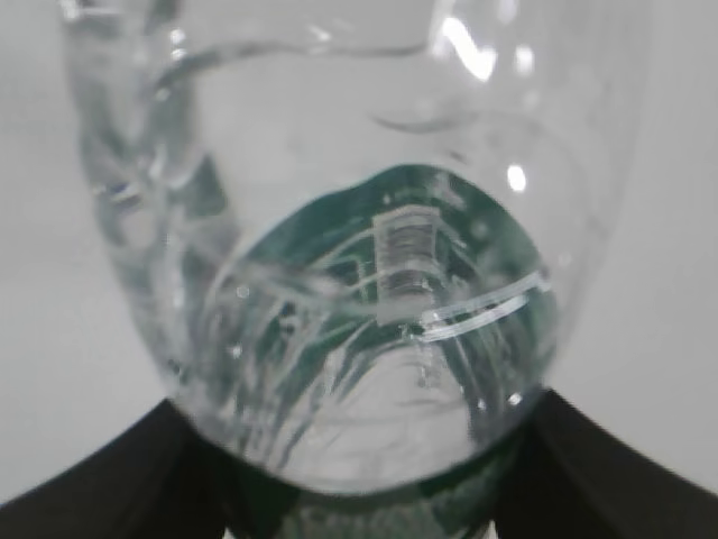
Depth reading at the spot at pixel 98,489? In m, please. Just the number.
0.068
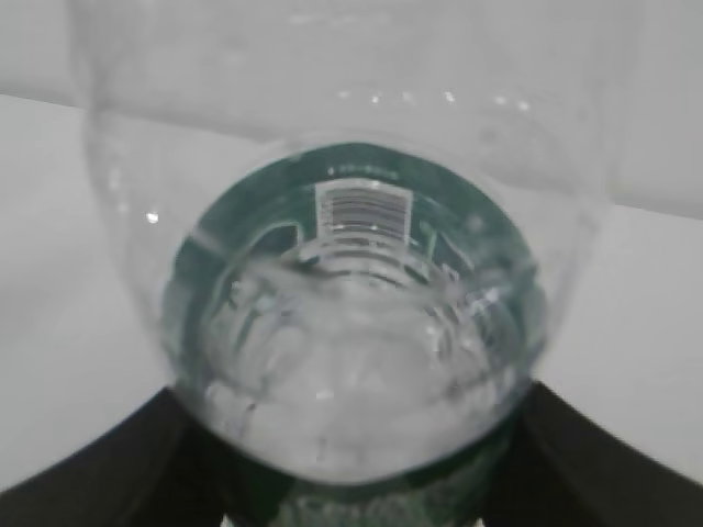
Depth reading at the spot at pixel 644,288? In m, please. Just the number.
0.313
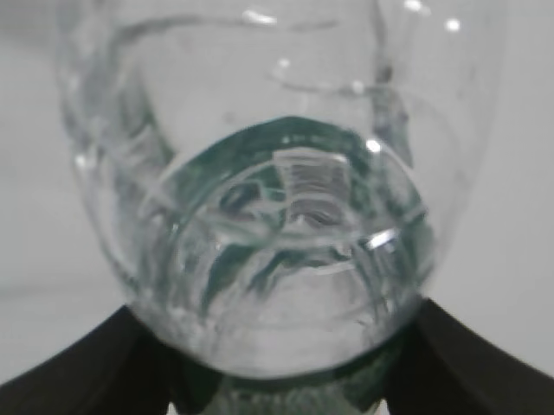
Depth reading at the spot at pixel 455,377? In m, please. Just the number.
0.067
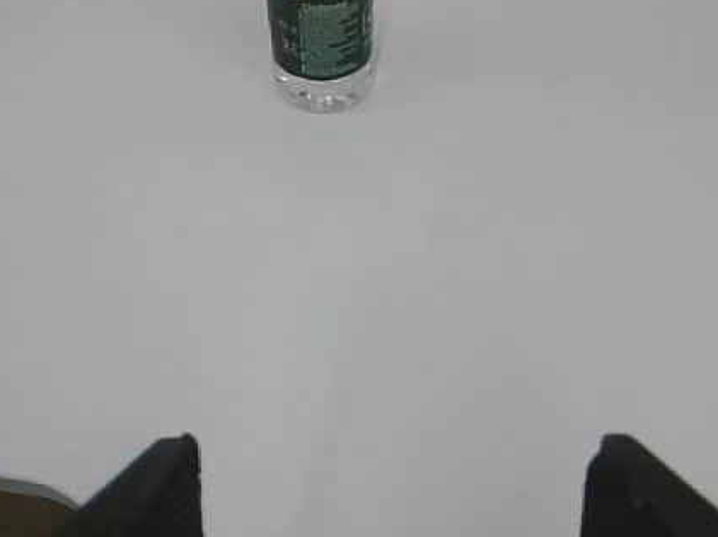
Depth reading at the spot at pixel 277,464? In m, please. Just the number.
0.361
